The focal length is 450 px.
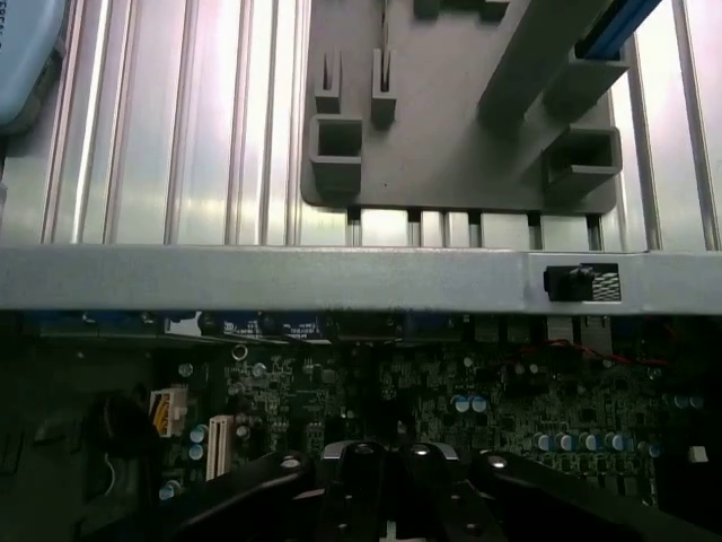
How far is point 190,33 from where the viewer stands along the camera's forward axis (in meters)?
0.315

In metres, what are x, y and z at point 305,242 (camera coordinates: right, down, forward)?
(-0.035, -0.022, 0.288)

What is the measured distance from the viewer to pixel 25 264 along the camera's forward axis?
0.359 feet

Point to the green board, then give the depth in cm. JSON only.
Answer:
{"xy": [509, 394], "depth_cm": 25.1}

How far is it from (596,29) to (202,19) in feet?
0.857

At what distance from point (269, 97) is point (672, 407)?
12.55 inches

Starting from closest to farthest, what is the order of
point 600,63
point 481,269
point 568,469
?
1. point 481,269
2. point 568,469
3. point 600,63

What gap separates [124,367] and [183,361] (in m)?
0.038

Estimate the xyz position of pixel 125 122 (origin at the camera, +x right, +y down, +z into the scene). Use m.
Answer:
(-0.161, -0.105, 0.302)

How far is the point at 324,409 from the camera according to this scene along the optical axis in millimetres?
249

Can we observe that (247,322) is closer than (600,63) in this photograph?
Yes

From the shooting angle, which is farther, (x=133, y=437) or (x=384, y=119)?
(x=384, y=119)

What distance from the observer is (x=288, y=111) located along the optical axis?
30.6 cm

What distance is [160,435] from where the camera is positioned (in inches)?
8.72

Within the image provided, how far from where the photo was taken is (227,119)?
303mm

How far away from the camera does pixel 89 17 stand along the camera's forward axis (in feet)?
1.039

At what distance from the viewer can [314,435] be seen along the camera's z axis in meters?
0.246

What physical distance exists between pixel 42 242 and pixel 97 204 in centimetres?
4.2
